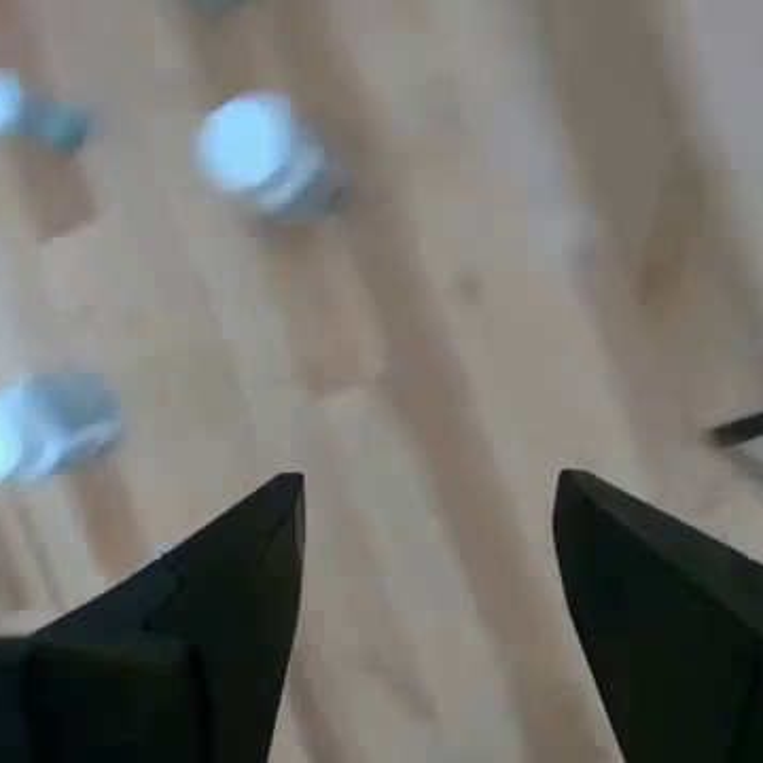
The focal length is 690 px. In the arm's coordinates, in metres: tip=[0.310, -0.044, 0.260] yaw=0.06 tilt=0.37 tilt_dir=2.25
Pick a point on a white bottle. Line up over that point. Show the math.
White bottle: pixel (45, 427)
Spot straight below the gripper: (495, 390)
Gap right in the picture ≈ -0.228 m
Gap up in the picture ≈ -0.018 m
Picture right, in the arm's axes = (cos(yaw), sin(yaw)) = (cos(0.06), sin(0.06)) = (0.998, 0.060)
Picture up, in the arm's axes = (-sin(yaw), cos(yaw)) = (-0.060, 0.998)
Move = gap right × picture right + gap up × picture up = -0.228 × (0.998, 0.060) + (-0.018) × (-0.060, 0.998) = (-0.226, -0.032) m
Target = tip + move = (0.310, -0.044) + (-0.226, -0.032) = (0.084, -0.076) m
Distance to move = √((-0.226)² + (-0.032)²) = 0.228 m
Lined up before the move (within 0.02 m)? 0.228 ≥ 0.02, so no
